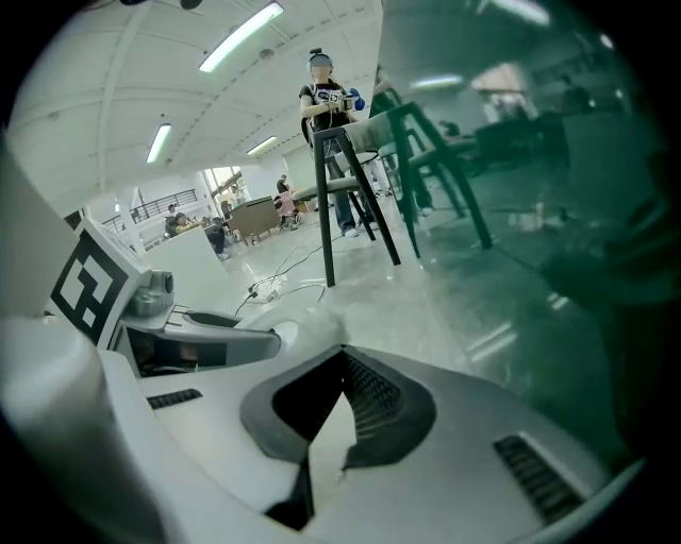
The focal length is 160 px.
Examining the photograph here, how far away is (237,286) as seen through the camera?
1113 mm

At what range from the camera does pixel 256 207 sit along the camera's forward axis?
2.617m

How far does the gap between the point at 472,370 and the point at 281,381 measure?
411 millimetres

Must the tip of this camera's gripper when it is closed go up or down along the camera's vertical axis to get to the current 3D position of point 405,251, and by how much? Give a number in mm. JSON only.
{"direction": "up", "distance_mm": 153}

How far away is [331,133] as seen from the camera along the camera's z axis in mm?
464

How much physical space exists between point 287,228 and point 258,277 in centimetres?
194.4

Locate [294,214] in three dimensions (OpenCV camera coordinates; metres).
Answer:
(-0.909, -1.081, 2.959)

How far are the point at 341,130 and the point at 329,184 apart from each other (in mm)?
204

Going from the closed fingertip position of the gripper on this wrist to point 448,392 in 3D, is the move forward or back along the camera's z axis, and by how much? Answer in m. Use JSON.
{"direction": "back", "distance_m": 0.058}

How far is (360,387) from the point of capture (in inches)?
3.24

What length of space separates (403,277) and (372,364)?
0.612 metres

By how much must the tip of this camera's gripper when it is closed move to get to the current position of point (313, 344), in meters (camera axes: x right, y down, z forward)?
(-0.021, 0.022, 0.044)

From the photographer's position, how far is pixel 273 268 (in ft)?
3.982

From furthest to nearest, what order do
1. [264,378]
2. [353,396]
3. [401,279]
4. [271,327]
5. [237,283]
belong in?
[237,283] > [401,279] > [271,327] > [353,396] > [264,378]

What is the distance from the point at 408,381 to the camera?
0.197 ft

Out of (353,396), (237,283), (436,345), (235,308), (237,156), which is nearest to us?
(353,396)

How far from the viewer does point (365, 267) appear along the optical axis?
80.8 centimetres

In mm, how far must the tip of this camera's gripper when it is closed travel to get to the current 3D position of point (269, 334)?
63

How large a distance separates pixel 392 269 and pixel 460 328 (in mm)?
407

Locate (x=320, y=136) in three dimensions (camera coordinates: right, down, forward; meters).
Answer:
(-0.071, -0.468, 0.466)

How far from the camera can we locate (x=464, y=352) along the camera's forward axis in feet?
0.994

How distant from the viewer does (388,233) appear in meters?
0.660

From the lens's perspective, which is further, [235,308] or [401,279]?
[235,308]

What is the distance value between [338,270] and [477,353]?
0.691m

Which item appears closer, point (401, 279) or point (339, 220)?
point (401, 279)

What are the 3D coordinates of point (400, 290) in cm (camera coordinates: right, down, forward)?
(22.2, 7.9, 57.6)

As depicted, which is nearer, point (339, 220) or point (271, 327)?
point (271, 327)
